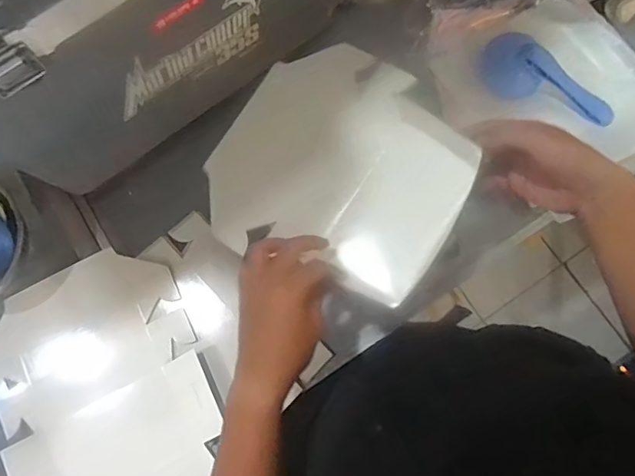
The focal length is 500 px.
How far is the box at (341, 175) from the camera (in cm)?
56.5
